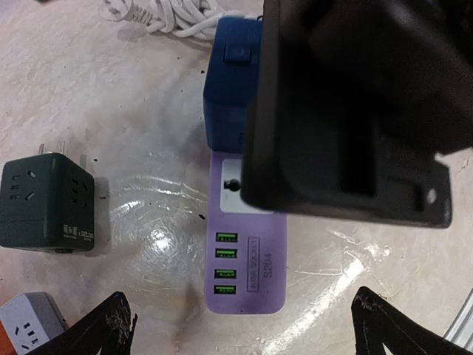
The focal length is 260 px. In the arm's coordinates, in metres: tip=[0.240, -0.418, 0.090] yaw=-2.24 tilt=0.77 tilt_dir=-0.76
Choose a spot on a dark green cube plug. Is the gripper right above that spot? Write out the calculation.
Dark green cube plug: at (46, 191)
Where the gripper would land: (232, 291)
Error right in the image ≈ -0.109 m
Error up in the image ≈ 0.052 m
Image right, in the arm's axes = (cos(yaw), sin(yaw)) = (cos(-2.24), sin(-2.24)) = (-0.620, -0.784)
Image up, in the arm's axes = (-sin(yaw), cos(yaw)) = (0.784, -0.620)
Move = error right × image right + error up × image up = -0.109 × (-0.620, -0.784) + 0.052 × (0.784, -0.620) = (0.108, 0.053) m
New position = tip + move = (0.240, -0.418) + (0.108, 0.053) = (0.348, -0.365) m
Length of the move = √(0.108² + 0.053²) = 0.120 m
Lined up (within 0.02 m)? 0.120 ≥ 0.02, so no
